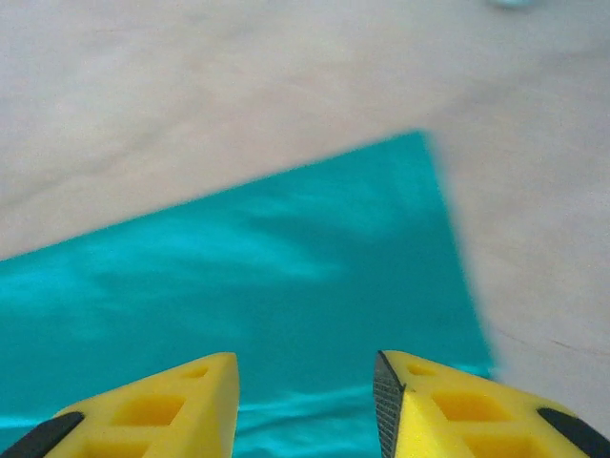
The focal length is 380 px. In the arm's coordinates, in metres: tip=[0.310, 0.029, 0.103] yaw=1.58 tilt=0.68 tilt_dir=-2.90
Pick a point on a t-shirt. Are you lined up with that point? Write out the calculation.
T-shirt: pixel (249, 277)
Where the gripper would land if lowered straight down: (340, 340)
Error right in the image ≈ -0.047 m
Error up in the image ≈ 0.031 m
Image right, in the arm's axes = (cos(yaw), sin(yaw)) = (cos(1.58), sin(1.58)) = (-0.009, 1.000)
Image up, in the arm's axes = (-sin(yaw), cos(yaw)) = (-1.000, -0.009)
Move = error right * image right + error up * image up = -0.047 * (-0.009, 1.000) + 0.031 * (-1.000, -0.009) = (-0.031, -0.047) m
Target = tip + move = (0.310, 0.029) + (-0.031, -0.047) = (0.279, -0.018) m
Length of the move = sqrt((-0.031)^2 + (-0.047)^2) = 0.056 m
Lined up (within 0.02 m)? 0.056 >= 0.02, so no
